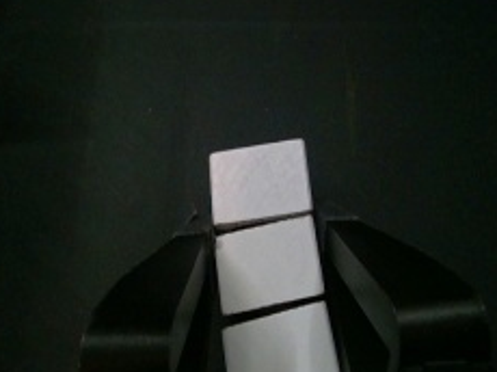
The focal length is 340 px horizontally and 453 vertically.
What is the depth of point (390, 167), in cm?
14.9
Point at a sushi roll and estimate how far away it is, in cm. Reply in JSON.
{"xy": [271, 269], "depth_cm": 11.5}
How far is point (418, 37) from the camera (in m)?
0.16
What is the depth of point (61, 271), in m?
0.15
